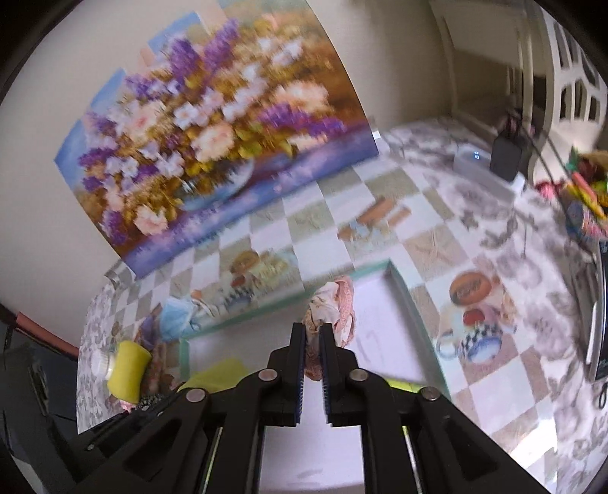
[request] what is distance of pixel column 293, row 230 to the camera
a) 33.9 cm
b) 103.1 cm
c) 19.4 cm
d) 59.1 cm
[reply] a)
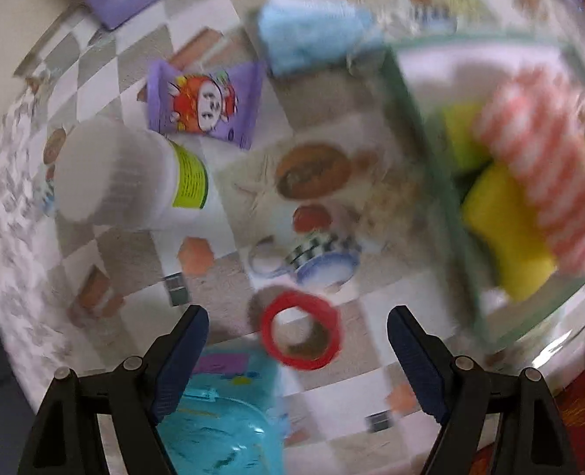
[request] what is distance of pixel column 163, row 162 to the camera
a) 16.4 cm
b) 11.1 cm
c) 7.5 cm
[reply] b)
